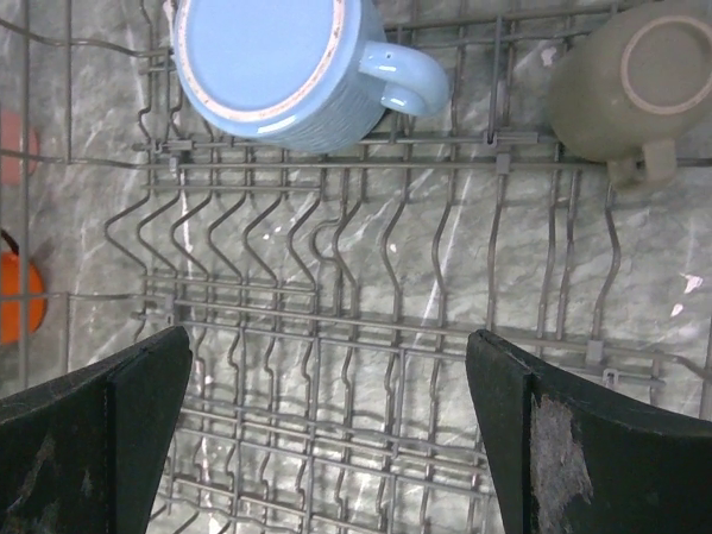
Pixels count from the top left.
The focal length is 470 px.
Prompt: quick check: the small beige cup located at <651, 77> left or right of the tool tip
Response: Right.

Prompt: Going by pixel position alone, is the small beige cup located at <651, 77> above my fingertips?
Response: Yes.

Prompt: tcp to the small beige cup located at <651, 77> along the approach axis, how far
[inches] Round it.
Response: 4 inches.

